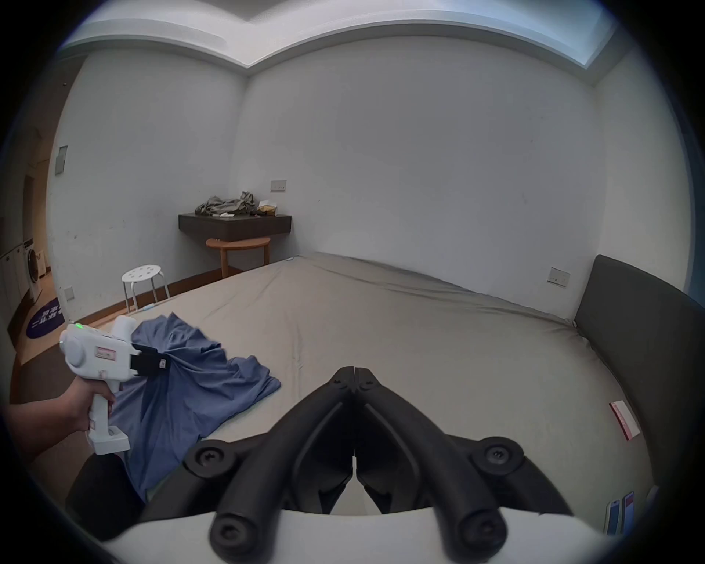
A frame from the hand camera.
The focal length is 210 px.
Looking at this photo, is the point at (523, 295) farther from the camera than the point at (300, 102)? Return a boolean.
False
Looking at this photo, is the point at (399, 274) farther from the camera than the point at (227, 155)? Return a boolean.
False
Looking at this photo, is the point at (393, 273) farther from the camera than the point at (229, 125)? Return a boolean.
False
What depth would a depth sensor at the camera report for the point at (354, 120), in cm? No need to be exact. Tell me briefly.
The point at (354, 120) sits about 118 cm away.
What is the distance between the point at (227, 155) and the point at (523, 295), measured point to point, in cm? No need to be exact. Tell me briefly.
Around 283 cm.
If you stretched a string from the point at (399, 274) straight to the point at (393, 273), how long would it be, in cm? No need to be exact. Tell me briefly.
approx 4 cm
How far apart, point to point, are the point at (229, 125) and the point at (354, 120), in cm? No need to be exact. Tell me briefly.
~141 cm
